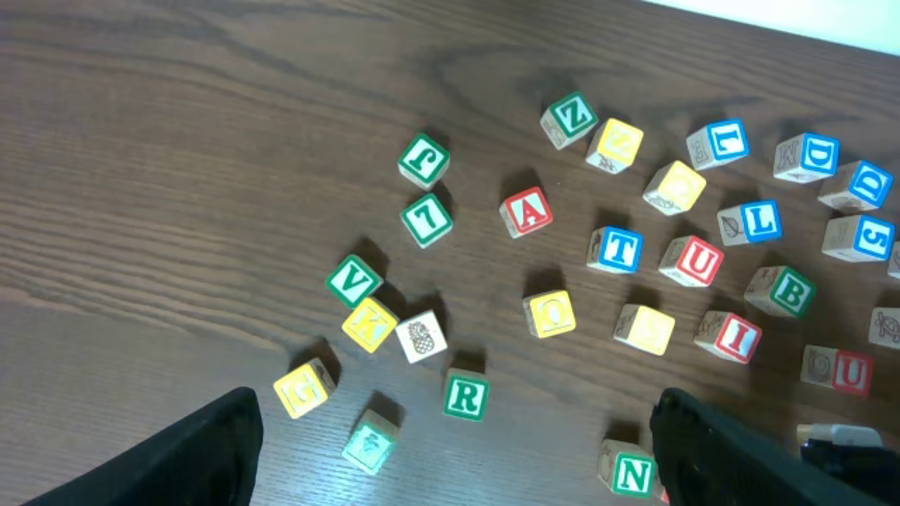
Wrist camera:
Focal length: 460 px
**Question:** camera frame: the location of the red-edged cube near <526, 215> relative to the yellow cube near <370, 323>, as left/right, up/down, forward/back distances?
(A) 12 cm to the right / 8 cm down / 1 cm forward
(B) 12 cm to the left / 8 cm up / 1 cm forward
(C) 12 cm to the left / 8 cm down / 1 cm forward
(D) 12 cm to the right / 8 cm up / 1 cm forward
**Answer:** (D) 12 cm to the right / 8 cm up / 1 cm forward

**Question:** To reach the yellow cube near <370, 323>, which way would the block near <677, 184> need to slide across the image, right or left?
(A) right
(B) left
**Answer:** (B) left

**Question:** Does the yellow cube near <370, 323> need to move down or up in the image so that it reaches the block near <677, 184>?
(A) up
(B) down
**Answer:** (A) up

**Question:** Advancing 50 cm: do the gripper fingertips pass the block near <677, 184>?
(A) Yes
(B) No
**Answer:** (A) Yes

